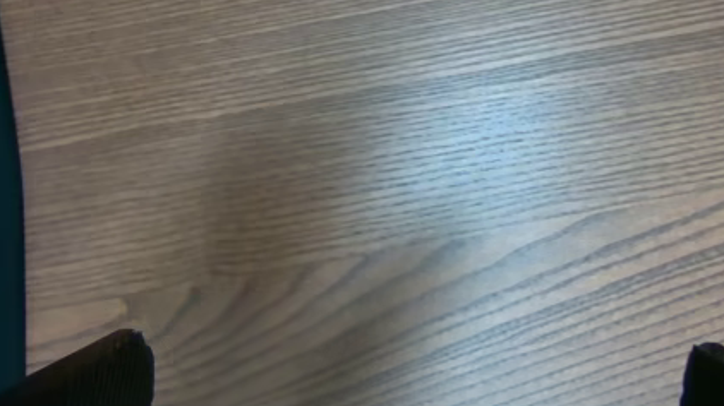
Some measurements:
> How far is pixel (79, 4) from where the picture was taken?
12.5 inches.
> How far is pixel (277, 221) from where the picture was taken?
12.4 inches.
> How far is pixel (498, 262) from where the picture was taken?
12.2 inches.
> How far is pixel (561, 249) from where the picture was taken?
12.1 inches.
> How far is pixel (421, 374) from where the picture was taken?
12.3 inches.
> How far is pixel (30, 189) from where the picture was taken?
12.6 inches.
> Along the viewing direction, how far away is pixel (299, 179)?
12.3 inches.
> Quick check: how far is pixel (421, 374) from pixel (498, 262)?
2.9 inches.
